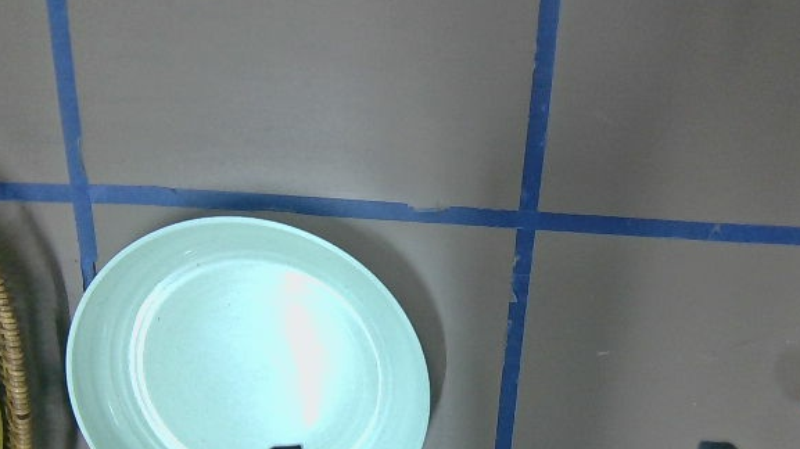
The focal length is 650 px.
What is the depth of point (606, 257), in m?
0.347
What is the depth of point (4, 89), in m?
0.327
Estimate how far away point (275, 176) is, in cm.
33.8
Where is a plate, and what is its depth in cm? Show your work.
Position in the image: (233, 337)
Endpoints: (66, 355), (428, 397)
Span in the image = sqrt((428 - 66)^2 + (397 - 355)^2) = 364 px
Physical span ≈ 19.5 cm
Distance from the camera = focal length * physical span / span in the image = 650 * 19.5 / 364 = 34.8 cm
